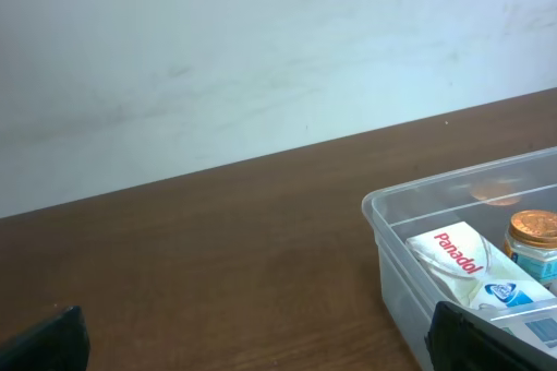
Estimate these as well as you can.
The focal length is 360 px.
How far is the container @ column 552, row 179 from the end effector fingertips?
Answer:
32 centimetres
